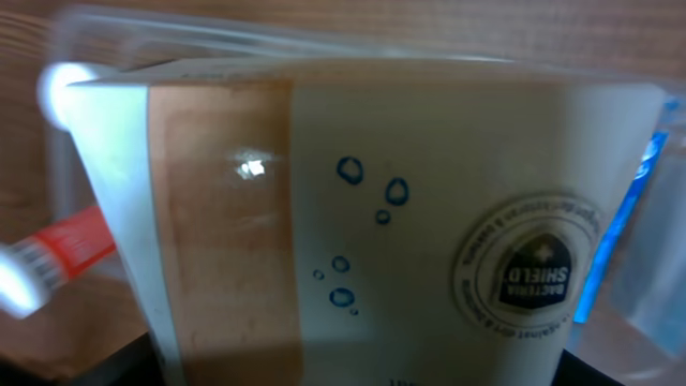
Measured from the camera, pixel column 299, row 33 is 23.5 centimetres away.
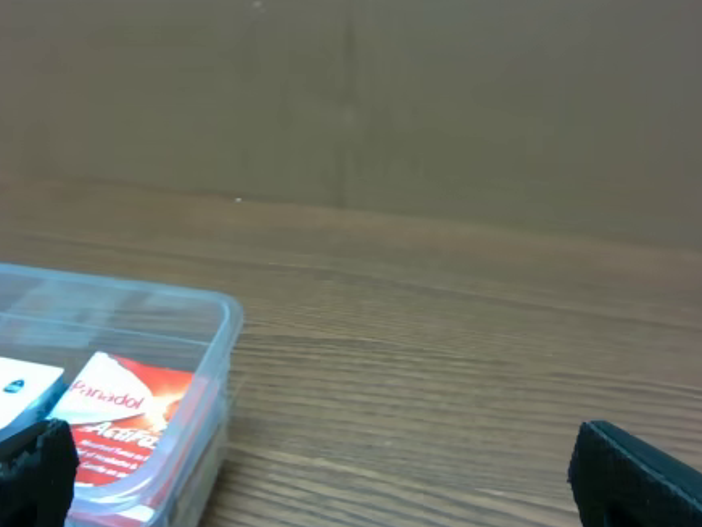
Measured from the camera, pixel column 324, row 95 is 56.9 centimetres away.
